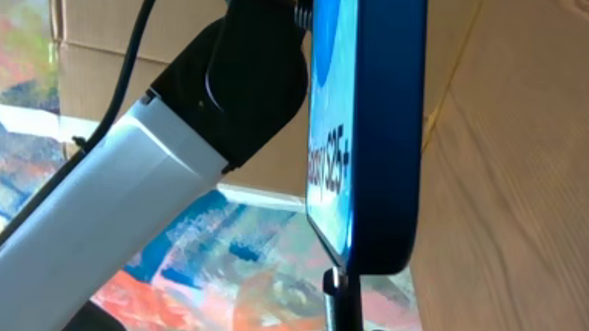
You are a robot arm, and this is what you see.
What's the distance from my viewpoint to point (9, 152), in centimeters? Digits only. 90.0
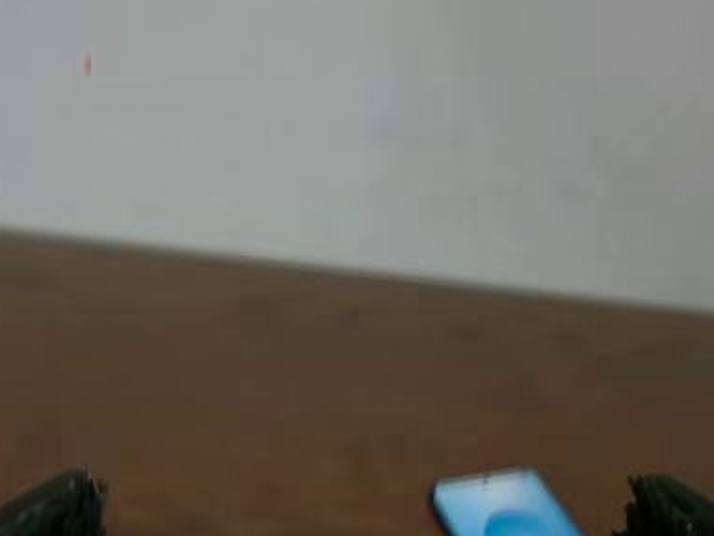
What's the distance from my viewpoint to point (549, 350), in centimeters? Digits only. 54.3
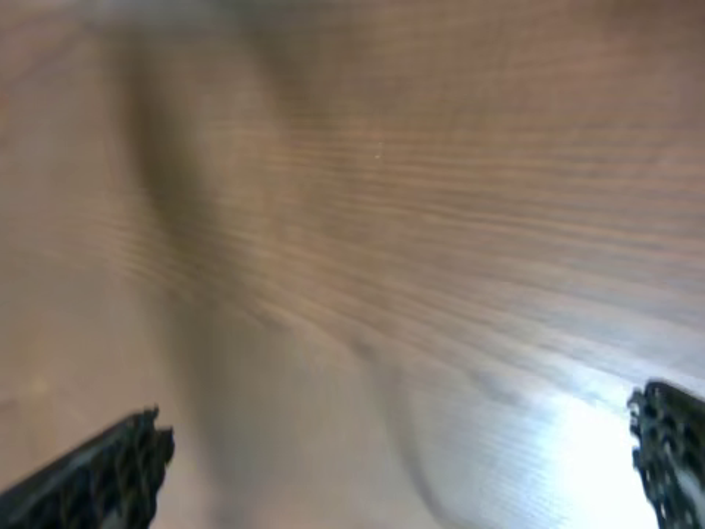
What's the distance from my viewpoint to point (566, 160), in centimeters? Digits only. 19.7
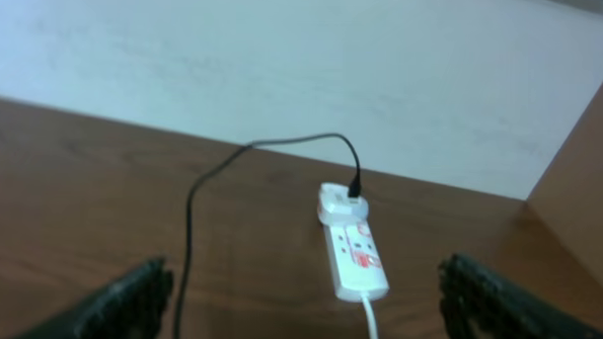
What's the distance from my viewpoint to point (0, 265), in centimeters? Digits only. 33.6
